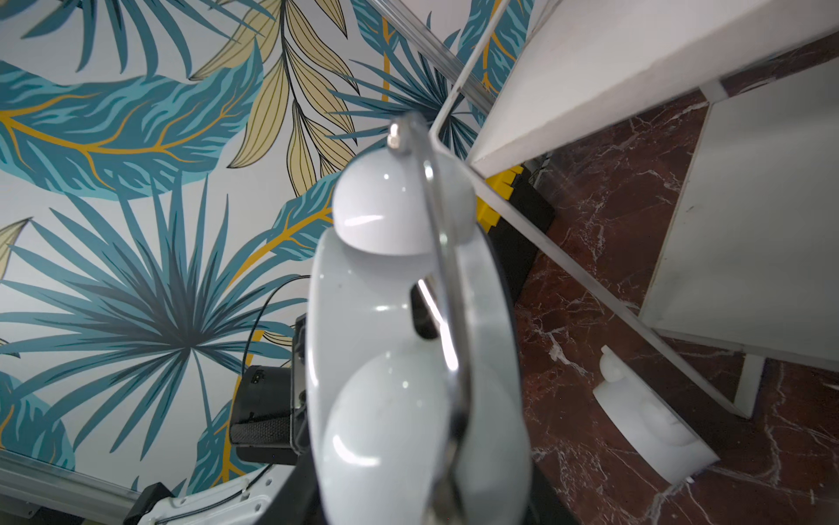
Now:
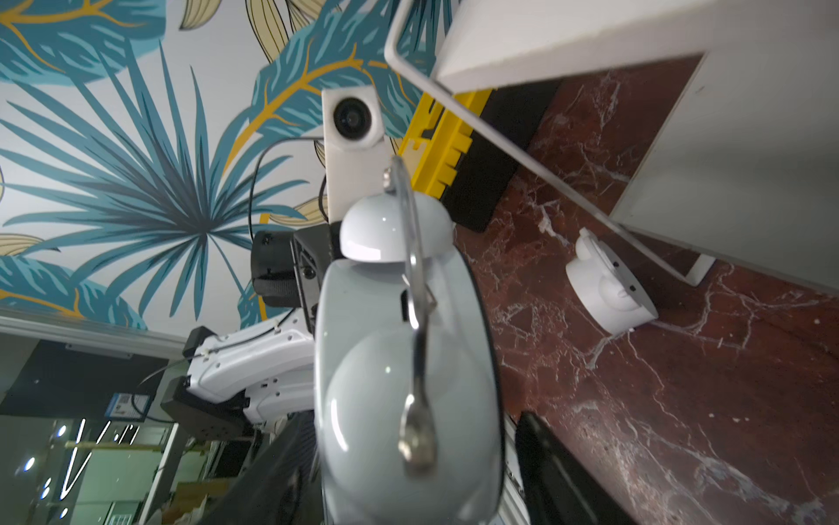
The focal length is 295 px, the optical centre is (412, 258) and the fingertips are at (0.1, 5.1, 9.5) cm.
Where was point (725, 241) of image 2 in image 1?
[776, 339]
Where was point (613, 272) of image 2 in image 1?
[653, 394]
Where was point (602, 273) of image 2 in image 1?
[641, 393]
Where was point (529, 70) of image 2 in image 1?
[572, 127]
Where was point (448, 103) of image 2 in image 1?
[479, 185]
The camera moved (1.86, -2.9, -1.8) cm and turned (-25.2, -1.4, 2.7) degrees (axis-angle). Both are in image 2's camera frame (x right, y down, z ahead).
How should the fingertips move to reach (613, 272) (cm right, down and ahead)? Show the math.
Same point in image 1: (653, 394)
Lens distortion: small, but non-square pixels can throw off triangulation
Depth ≈ 27.1 cm
Right of the camera = (x - centre x) · depth / focal length = (613 - 412) · 27.1 / 295 = 18.5 cm
Down from the camera = (y - centre y) · depth / focal length = (272 - 258) · 27.1 / 295 = 1.3 cm
Offset = (right, down, depth) - fingertips = (18.5, 1.3, 27.1) - (0.1, 5.1, 9.5) = (18.4, -3.8, 17.6) cm
If I closed now, would that point be between the fingertips? no
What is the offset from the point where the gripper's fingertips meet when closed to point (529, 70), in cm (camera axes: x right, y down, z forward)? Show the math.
Same point in image 1: (572, 127)
Lens distortion: small
With the camera's turn undone = (572, 127) rotated by (25.2, 1.4, -2.7) degrees = (637, -101)
Shift in y = -101 - 70 = -171 px
Pixels from centre = -101 - 258 = -359 px
Depth = (focal length · move down - pixels from centre · move ahead) / shift = (295 · (-2.9) - (-359) · (-1.8)) / (-171) = (-855.5 - 646.2) / (-171) = -1501.7 / (-171) = 8.8 cm
Right of the camera ≈ 3.5 cm
Down from the camera ≈ -5.2 cm
Offset = (right, down, depth) - fingertips = (3.5, -5.2, 8.8) - (0.1, 5.1, 9.5) = (3.4, -10.3, -0.7) cm
If I closed now, would that point be between the fingertips? no
